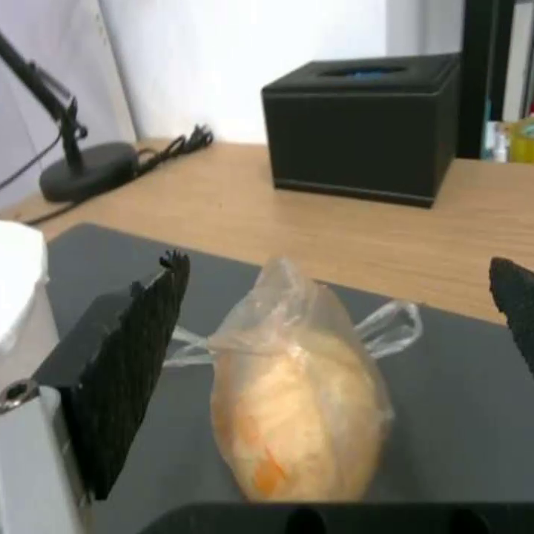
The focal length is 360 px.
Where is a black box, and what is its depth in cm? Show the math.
Location: (363, 128)
Opposite edges: (268, 139), (456, 129)
Apparent size = sqrt((456 - 268)^2 + (139 - 129)^2) = 188 px
True size: about 21.4 cm
Depth = focal length * true size / apparent size = 360 * 21.4 / 188 = 41.0 cm
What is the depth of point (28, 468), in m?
0.060
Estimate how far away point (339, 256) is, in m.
0.312
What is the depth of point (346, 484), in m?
0.151
